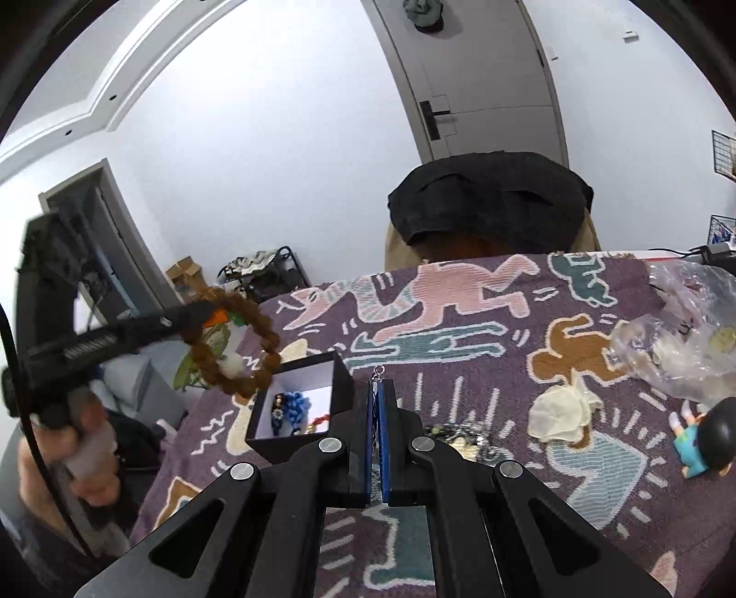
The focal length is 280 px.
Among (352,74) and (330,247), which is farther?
(330,247)

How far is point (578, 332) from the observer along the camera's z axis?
0.295 m

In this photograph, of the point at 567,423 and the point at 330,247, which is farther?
the point at 330,247

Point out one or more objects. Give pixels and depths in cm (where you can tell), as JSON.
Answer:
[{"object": "black garment", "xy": [487, 207], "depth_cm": 56.8}, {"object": "clear plastic bag", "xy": [680, 340]}, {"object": "open black jewelry box", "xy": [299, 405], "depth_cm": 34.4}, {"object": "purple patterned cloth", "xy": [460, 331], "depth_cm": 37.7}, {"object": "crumpled white tissue", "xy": [560, 409], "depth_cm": 21.3}, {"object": "bracelet", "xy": [232, 345]}]

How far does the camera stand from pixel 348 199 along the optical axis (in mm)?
1653

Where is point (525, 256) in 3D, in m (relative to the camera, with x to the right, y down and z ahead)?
(0.250, -0.098, 0.410)

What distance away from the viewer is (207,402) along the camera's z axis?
0.404 meters

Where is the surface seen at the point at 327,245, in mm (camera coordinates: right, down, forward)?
(-306, -485, 1888)

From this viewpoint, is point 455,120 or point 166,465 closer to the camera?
point 166,465

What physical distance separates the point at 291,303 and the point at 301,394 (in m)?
0.257

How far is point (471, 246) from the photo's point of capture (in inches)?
24.78

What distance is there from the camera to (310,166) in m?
1.546

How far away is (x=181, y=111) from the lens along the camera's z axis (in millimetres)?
1303

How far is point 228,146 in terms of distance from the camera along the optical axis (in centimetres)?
149.5

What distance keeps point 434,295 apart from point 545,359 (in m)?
0.212

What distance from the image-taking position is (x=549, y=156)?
1208mm

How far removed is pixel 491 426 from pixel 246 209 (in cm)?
204.3

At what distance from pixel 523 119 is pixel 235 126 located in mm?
1768
